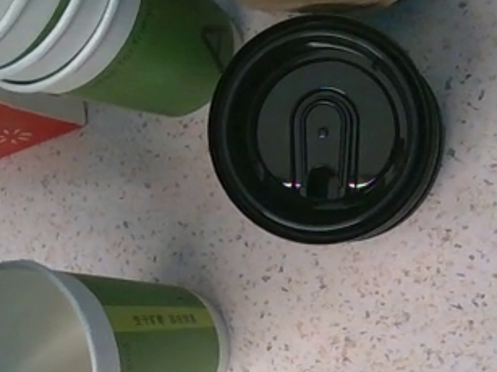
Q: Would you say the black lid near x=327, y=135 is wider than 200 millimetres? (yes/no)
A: no
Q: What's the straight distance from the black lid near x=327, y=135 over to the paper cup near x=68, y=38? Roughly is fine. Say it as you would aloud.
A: one hundred five millimetres
